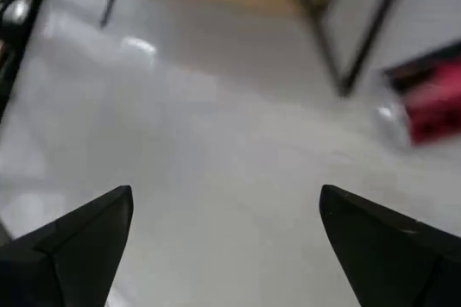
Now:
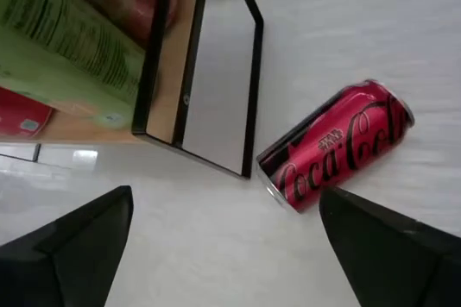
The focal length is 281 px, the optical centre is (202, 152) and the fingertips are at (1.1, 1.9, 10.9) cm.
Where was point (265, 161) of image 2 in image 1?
[402, 75]
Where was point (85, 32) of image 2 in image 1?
out of view
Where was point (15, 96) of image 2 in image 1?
out of view
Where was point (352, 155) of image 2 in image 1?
out of view
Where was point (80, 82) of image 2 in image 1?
out of view
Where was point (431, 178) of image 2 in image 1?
out of view
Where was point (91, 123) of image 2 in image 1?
out of view
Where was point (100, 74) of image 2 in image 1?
out of view
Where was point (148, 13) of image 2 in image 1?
out of view
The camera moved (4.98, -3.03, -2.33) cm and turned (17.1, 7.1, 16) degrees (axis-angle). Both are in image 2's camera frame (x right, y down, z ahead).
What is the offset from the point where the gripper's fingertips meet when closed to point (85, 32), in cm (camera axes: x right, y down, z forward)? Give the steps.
Match in image 1: out of view, so can't triangulate
Depth by eye ~ 15.2 cm
Right of the camera = (x - centre x) * depth / focal length = (85 - 202) * 15.2 / 281 = -6.3 cm
Down from the camera = (y - centre y) * depth / focal length = (32 - 152) * 15.2 / 281 = -6.5 cm
From the fingertips = (right, down, depth) - fingertips = (-6.3, -6.5, 15.2) - (1.1, 1.9, 10.9) = (-7.4, -8.4, 4.3) cm
Between the fingers? no
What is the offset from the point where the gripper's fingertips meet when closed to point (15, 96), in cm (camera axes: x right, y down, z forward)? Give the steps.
Match in image 1: out of view, so can't triangulate
Depth by eye ~ 22.9 cm
Right of the camera ~ -15.5 cm
Down from the camera ~ -4.7 cm
From the fingertips = (right, down, depth) - fingertips = (-15.5, -4.7, 22.9) - (1.1, 1.9, 10.9) = (-16.6, -6.6, 12.0) cm
Between the fingers? no
